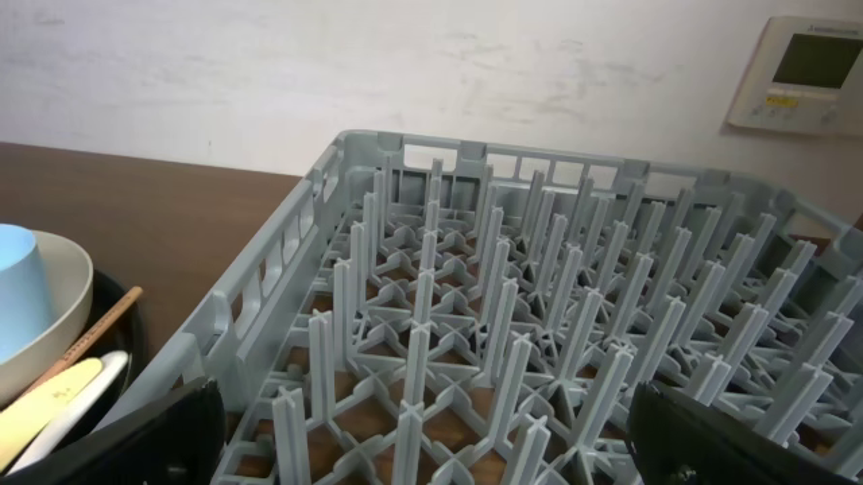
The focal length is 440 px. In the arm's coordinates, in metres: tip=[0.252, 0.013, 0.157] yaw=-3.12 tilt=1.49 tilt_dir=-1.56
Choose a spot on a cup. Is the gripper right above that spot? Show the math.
Cup: at (28, 315)
Where the gripper would land: below the picture
Error right in the picture ~ -0.238 m
Error up in the picture ~ 0.144 m
Picture right, in the arm's axes = (cos(yaw), sin(yaw)) = (cos(-3.12), sin(-3.12)) = (-1.000, -0.022)
Picture up, in the arm's axes = (-sin(yaw), cos(yaw)) = (0.022, -1.000)
Move = error right * picture right + error up * picture up = -0.238 * (-1.000, -0.022) + 0.144 * (0.022, -1.000) = (0.241, -0.139) m
Target = tip + move = (0.252, 0.013) + (0.241, -0.139) = (0.493, -0.126) m
Distance to move = sqrt(0.241**2 + (-0.139)**2) = 0.278 m
Lined up (within 0.02 m)? 0.278 >= 0.02, so no
